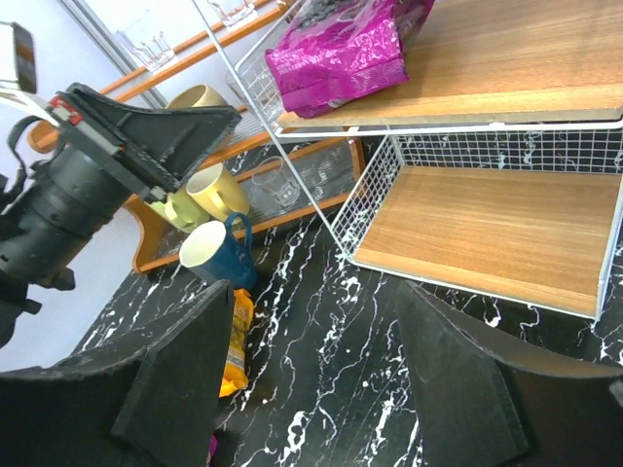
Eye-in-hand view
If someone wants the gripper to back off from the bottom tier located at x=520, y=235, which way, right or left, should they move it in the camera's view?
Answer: left
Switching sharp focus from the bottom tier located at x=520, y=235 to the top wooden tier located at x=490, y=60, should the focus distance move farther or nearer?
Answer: nearer
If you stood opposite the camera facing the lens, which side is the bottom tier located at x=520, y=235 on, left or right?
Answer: left
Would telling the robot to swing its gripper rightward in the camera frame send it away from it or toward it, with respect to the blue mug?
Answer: away from it
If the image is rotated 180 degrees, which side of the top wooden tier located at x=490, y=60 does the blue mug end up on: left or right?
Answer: right
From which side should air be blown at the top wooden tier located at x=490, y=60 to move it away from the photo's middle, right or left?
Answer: left
